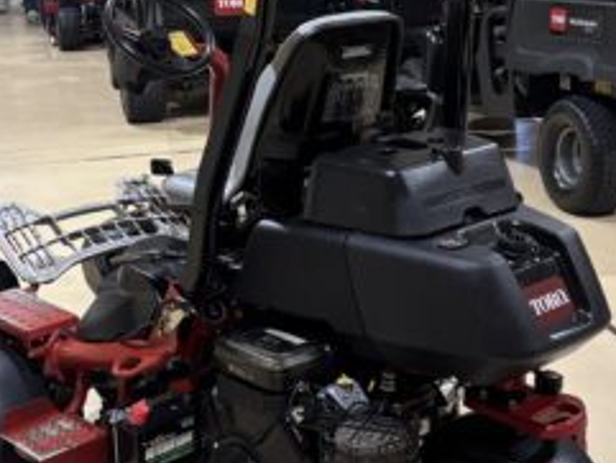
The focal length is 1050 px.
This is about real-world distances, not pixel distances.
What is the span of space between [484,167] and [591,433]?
1230 mm

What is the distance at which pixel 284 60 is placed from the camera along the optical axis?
208 centimetres

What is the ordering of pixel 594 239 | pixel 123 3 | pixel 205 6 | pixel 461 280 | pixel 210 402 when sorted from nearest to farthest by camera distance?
pixel 461 280, pixel 210 402, pixel 123 3, pixel 594 239, pixel 205 6

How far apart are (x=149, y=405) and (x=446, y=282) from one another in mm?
776

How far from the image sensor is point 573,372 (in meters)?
3.45

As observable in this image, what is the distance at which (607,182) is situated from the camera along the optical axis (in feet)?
16.3

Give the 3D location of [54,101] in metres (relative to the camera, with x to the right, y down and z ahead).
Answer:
(-2.07, -1.07, 8.48)

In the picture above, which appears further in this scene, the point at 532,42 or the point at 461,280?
the point at 532,42

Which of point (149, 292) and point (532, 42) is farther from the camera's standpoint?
point (532, 42)

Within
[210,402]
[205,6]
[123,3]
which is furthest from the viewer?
[205,6]

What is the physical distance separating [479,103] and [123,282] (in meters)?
4.08

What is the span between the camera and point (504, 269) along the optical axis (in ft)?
6.34

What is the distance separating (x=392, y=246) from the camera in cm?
199

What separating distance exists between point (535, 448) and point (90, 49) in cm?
1026

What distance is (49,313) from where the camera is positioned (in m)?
2.61

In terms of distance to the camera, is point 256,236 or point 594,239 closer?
point 256,236

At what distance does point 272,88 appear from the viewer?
2.09 metres

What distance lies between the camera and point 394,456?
188cm

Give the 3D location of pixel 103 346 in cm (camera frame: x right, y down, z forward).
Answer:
(-48, 27, 243)

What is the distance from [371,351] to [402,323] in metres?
0.13

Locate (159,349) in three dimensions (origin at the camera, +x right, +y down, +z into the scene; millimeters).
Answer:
(-340, 267, 2399)

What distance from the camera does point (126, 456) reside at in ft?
7.68

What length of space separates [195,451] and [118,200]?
95 centimetres
